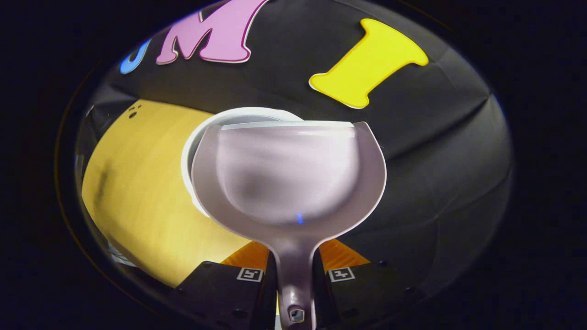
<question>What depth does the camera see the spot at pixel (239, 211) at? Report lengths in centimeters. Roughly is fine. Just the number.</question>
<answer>14</answer>
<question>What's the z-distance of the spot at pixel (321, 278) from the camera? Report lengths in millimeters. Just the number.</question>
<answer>64</answer>
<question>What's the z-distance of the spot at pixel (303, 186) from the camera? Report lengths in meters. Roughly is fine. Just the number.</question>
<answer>0.15</answer>
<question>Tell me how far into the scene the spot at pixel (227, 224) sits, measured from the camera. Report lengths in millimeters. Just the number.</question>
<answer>111</answer>
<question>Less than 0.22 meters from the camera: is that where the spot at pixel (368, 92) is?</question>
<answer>No</answer>
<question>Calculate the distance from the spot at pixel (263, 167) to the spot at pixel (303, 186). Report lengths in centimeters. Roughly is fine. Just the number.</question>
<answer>5</answer>
